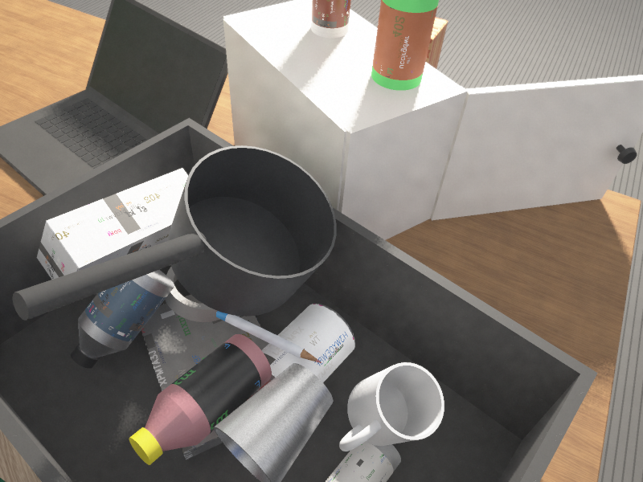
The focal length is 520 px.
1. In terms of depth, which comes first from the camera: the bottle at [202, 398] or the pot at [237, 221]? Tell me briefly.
the bottle
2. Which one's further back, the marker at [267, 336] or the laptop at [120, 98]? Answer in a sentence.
The laptop, it's more distant.
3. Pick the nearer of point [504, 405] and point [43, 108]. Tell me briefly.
Looks like point [504, 405].
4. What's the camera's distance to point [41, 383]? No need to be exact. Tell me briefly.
Estimated at 646 mm.
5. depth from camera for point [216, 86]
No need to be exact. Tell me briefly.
886 mm, roughly.
